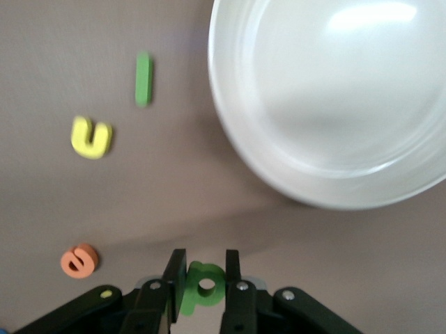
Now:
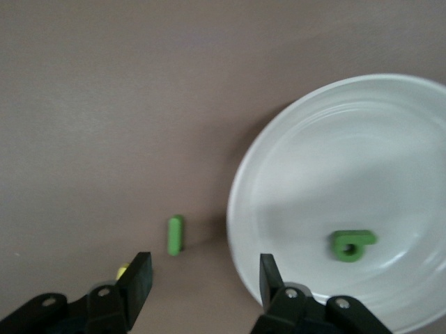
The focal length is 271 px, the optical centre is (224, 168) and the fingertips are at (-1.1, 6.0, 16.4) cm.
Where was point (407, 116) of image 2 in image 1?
out of view
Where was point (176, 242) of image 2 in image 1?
[145, 90]
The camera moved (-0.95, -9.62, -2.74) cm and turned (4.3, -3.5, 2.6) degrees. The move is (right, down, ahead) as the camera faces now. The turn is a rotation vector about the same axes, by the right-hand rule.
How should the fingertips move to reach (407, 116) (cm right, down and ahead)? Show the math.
In image 1: out of view, so can't triangulate
Depth ≈ 19.2 cm
Right of the camera = (x - centre x) · depth / focal length = (407 - 224) · 19.2 / 271 = 13.0 cm
Down from the camera = (y - centre y) · depth / focal length = (116 - 168) · 19.2 / 271 = -3.7 cm
From the fingertips = (right, down, depth) - fingertips = (13.0, -3.7, 19.2) - (-1.1, 6.0, 16.4) = (14.1, -9.7, 2.8) cm
Between the fingers? no
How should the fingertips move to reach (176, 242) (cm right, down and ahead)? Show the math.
In image 1: (145, 90)
Lens distortion: small
Without the rotation = (145, 90) rotated by (-4.3, 3.5, -2.6) degrees = (161, 116)
Disparity in y = 116 - 242 = -126 px
Pixels from centre = 116 - 168 = -52 px
Depth = (focal length · move down - pixels from centre · move ahead) / disparity = (271 · (-9.62) - (-52) · (-2.74)) / (-126) = (-2607.02 - 142.48) / (-126) = -2749.5 / (-126) = 21.8 cm
Right of the camera = (x - centre x) · depth / focal length = (176 - 224) · 21.8 / 271 = -3.9 cm
Down from the camera = (y - centre y) · depth / focal length = (242 - 168) · 21.8 / 271 = 6.0 cm
From the fingertips = (right, down, depth) - fingertips = (-3.9, 6.0, 21.8) - (-1.1, 6.0, 16.4) = (-2.8, 0.0, 5.4) cm
Between the fingers? no
